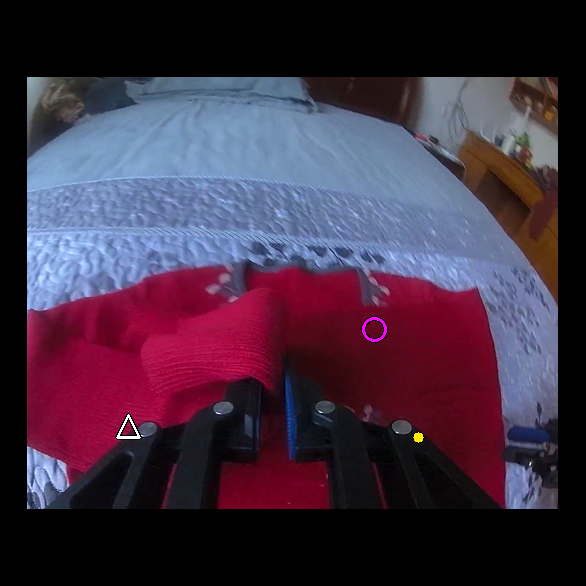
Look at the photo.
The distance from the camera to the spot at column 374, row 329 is 25.8 cm.
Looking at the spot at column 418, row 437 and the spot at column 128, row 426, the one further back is the spot at column 128, row 426.
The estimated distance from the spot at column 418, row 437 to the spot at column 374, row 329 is 20.7 cm.
